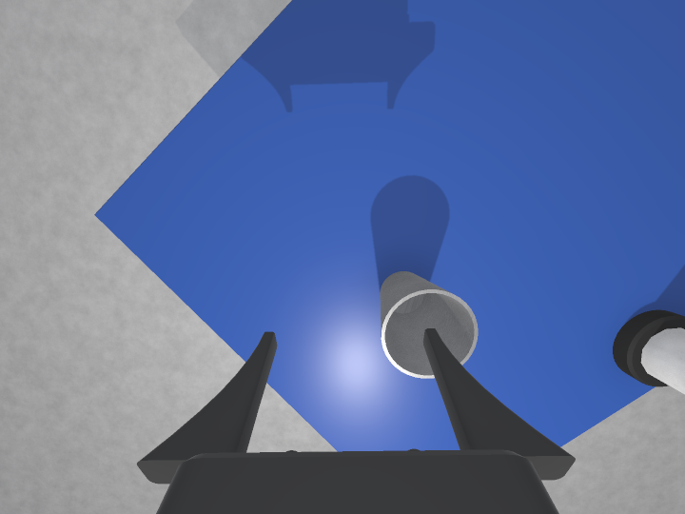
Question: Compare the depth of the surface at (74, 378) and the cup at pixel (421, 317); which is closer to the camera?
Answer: the cup at pixel (421, 317)

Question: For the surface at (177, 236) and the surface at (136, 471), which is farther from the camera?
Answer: the surface at (136, 471)

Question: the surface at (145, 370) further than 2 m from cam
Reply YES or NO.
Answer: NO

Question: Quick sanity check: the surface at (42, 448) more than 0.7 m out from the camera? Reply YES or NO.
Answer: YES

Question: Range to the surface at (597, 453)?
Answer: 1.25 m

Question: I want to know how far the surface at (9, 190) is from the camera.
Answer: 1.08 m

